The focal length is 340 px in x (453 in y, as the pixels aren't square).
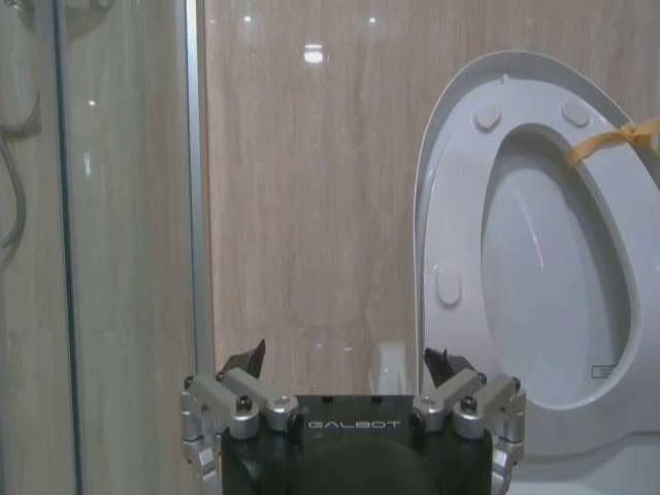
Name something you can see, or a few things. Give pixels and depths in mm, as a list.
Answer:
- lid [546,279]: 518 mm

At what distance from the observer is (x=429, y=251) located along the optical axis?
0.456m

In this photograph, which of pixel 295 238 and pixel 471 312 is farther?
pixel 295 238

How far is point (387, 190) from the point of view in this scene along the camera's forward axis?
78.5 centimetres

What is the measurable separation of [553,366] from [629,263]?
0.484 feet

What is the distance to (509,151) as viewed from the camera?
1.720 ft

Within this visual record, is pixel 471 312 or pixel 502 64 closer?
pixel 471 312

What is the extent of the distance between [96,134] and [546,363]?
0.959 meters

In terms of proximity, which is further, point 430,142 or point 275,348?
point 275,348

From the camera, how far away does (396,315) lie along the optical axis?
783mm

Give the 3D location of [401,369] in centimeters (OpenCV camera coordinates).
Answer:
(13.1, 15.6, 61.6)

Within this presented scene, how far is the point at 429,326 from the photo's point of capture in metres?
0.431

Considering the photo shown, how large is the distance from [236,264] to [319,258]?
190 mm

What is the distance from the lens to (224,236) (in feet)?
2.556

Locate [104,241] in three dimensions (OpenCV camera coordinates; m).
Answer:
(-0.515, -0.025, 0.772)

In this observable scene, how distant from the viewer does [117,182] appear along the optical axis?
77.0 cm

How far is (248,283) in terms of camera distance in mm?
778

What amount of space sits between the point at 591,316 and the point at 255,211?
25.63 inches
